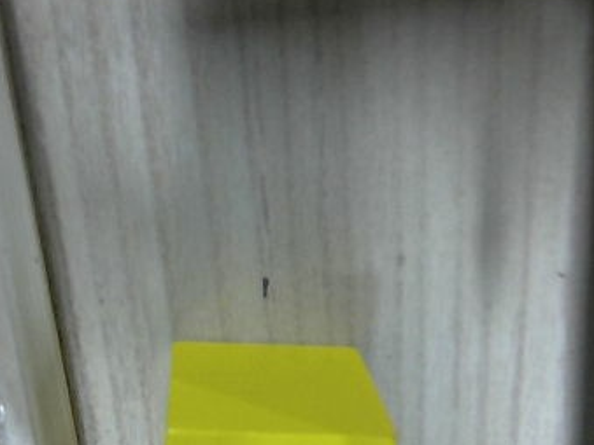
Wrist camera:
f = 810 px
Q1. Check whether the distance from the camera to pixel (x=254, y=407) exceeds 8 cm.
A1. Yep

